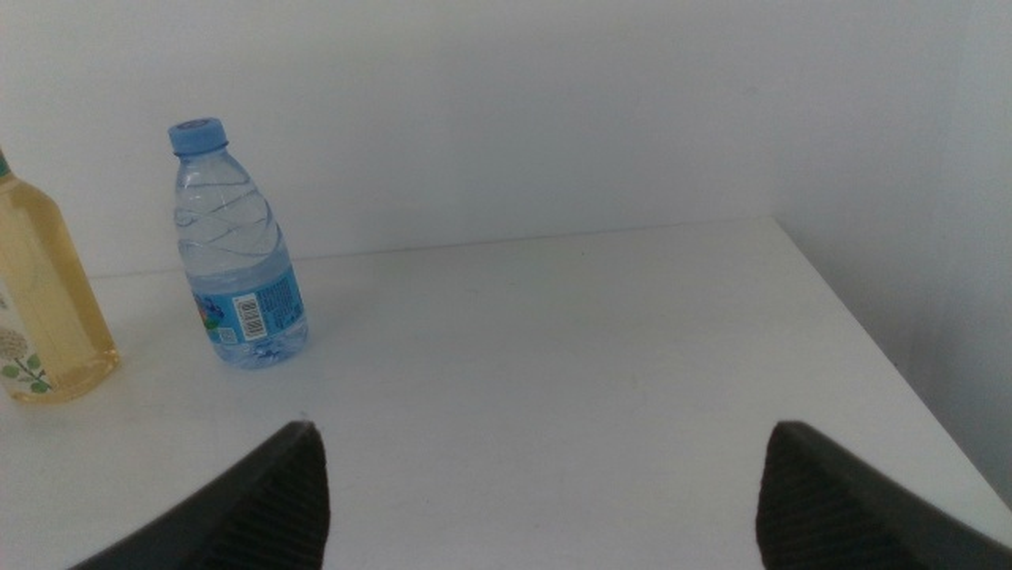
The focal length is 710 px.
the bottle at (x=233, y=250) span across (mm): 63
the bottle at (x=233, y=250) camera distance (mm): 461
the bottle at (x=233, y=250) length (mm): 167
